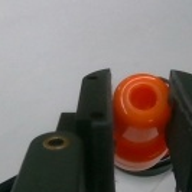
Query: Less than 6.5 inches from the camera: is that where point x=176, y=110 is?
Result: yes
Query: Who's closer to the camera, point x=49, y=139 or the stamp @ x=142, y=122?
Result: point x=49, y=139
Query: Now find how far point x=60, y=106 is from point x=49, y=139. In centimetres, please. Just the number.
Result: 18.6
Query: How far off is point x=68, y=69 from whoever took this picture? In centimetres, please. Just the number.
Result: 29.3
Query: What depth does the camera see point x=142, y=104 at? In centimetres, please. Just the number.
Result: 10.5
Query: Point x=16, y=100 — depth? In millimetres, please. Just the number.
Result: 264
